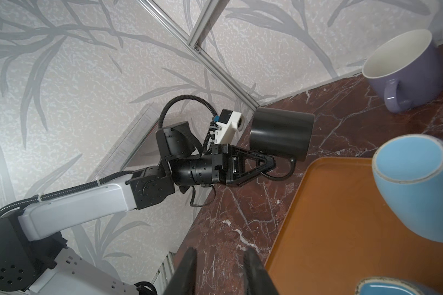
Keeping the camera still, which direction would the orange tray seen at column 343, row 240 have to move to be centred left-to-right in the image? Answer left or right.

Left

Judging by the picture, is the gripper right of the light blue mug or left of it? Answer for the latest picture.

Left

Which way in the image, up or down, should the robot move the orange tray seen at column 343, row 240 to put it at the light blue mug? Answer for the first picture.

Up

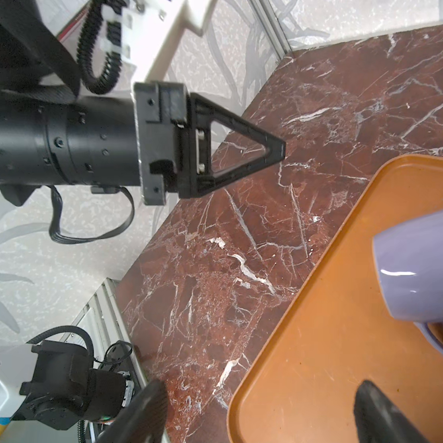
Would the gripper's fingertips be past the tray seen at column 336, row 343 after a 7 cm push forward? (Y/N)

N

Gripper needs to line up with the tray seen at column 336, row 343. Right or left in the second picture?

Right

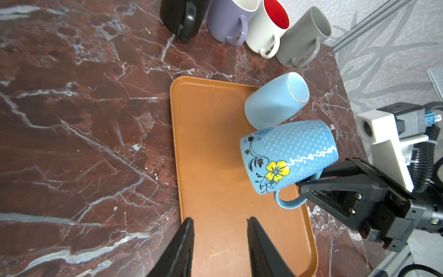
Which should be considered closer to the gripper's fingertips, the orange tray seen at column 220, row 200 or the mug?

The mug

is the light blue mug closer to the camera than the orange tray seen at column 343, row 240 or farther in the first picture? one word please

Closer

